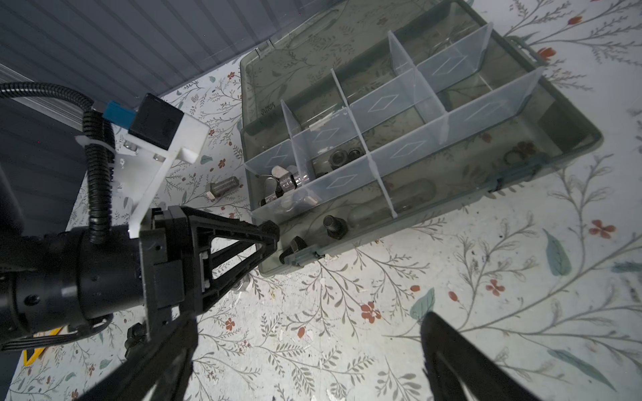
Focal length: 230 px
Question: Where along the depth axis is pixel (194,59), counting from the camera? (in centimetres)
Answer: 53 centimetres

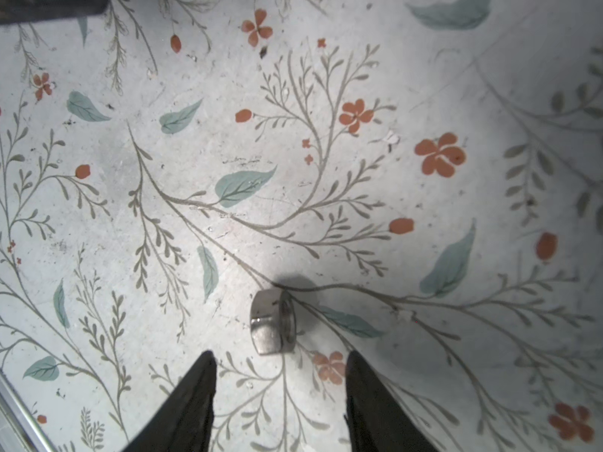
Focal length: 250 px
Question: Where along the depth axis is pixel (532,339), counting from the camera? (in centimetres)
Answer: 10 centimetres

